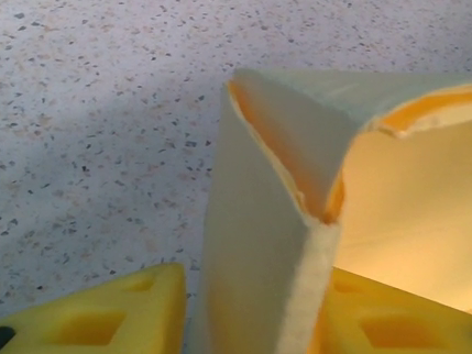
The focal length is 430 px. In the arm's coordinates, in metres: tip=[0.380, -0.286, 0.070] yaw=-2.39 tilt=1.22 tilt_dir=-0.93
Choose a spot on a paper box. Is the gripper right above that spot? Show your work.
Paper box: at (438, 187)
Where the gripper would land: (242, 286)
Gap right in the picture: about 0.061 m
Gap up in the picture: about 0.037 m
Picture right, in the arm's axes = (cos(yaw), sin(yaw)) = (cos(-2.39), sin(-2.39)) = (-0.731, -0.683)
Picture up, in the arm's axes = (-sin(yaw), cos(yaw)) = (0.683, -0.731)
Move = gap right * picture right + gap up * picture up = 0.061 * (-0.731, -0.683) + 0.037 * (0.683, -0.731) = (-0.019, -0.069) m
Target = tip + move = (0.380, -0.286) + (-0.019, -0.069) = (0.361, -0.355) m
Distance to move = sqrt((-0.019)^2 + (-0.069)^2) = 0.072 m
Lined up (within 0.02 m)? 0.072 >= 0.02, so no
